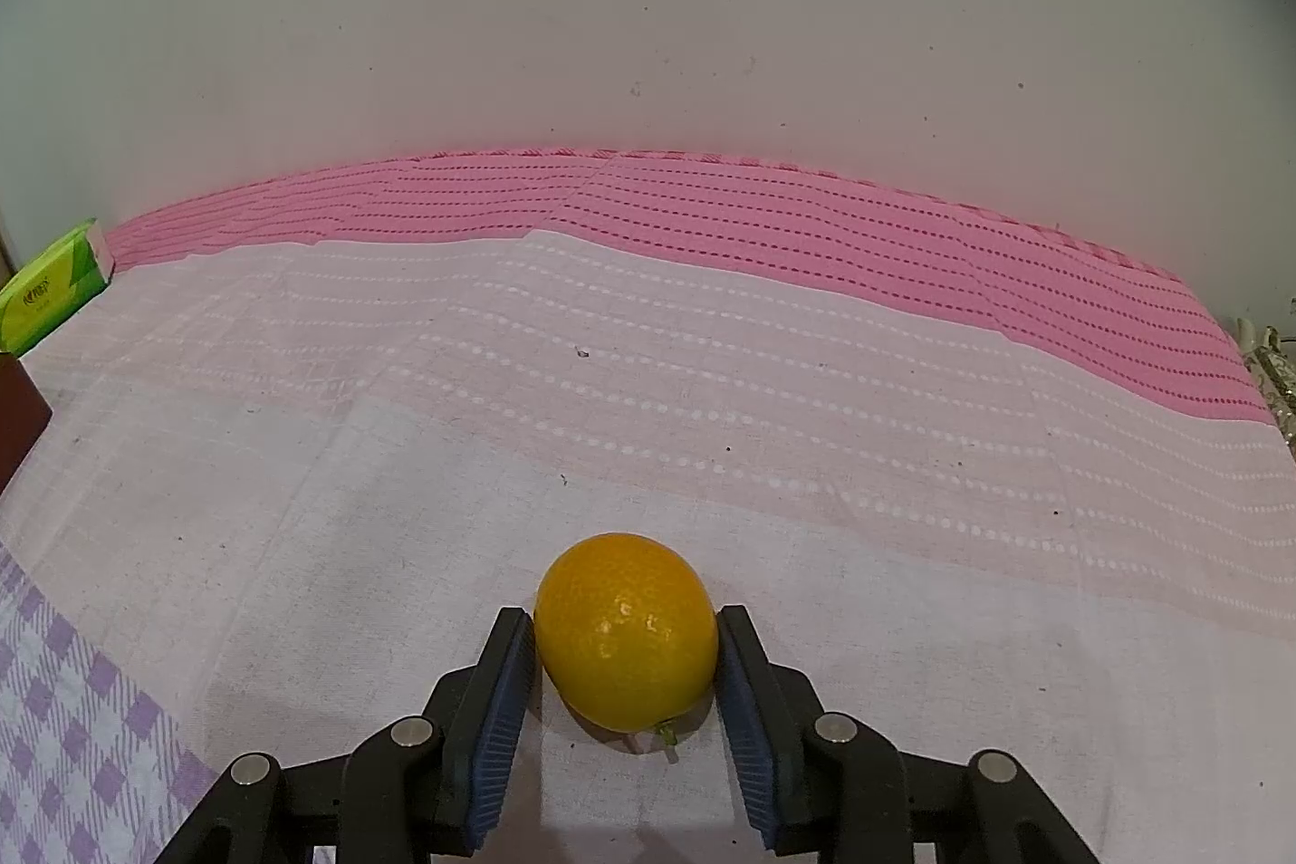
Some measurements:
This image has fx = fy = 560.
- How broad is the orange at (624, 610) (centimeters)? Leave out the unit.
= 3.3
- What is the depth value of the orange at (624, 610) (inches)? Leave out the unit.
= 3.7
